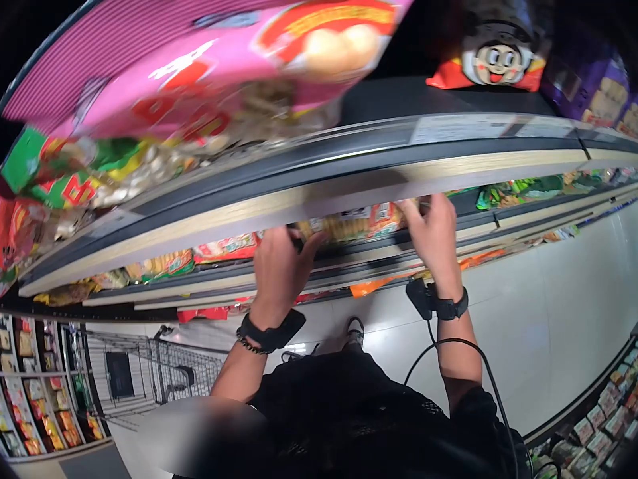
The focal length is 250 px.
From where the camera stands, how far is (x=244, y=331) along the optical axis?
12.56 inches

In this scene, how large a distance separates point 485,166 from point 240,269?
42.0 centimetres

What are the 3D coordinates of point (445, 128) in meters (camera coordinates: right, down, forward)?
(0.090, -0.079, 0.146)

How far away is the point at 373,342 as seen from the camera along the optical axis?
56.40 inches

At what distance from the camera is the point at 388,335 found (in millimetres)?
1590

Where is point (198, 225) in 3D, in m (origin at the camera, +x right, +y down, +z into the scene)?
(-0.094, -0.011, 0.177)

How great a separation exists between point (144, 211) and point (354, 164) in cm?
19.4

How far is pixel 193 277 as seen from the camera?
450 mm

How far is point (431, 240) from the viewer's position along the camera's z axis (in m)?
0.297

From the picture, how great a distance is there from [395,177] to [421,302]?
10.19 inches

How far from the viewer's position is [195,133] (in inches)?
3.72

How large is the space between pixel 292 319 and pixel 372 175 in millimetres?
272

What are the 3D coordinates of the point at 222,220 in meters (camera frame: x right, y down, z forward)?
(-0.072, -0.014, 0.174)

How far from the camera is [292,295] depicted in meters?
0.326

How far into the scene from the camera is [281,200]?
0.171 metres

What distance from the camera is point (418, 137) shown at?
0.154m

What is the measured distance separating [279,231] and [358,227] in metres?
0.126
